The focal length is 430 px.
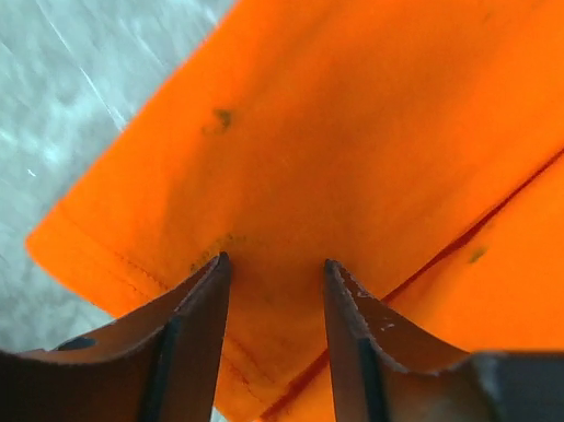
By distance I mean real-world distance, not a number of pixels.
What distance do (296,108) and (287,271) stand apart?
57mm

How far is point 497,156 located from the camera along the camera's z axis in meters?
0.136

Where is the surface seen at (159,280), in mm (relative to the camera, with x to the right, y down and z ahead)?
(-44, 25, 153)

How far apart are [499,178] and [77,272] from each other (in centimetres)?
14.8

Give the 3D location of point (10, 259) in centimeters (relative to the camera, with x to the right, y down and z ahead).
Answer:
(-9.9, 1.8, 15.8)

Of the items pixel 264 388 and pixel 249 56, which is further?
pixel 264 388

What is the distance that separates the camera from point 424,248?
147 millimetres

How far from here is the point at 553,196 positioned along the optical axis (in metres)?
0.140

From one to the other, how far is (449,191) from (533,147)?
3.0cm

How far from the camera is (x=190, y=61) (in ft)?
0.427

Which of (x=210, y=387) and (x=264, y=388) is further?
(x=264, y=388)

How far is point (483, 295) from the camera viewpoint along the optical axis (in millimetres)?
152

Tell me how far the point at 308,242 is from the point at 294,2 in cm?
7.5

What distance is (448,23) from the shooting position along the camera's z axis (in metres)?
0.126

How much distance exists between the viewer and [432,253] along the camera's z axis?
5.84 inches

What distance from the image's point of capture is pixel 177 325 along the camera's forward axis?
86 millimetres

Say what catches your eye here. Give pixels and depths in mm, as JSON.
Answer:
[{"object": "orange t-shirt", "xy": [382, 116], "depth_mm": 135}]

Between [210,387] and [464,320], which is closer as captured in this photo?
[210,387]
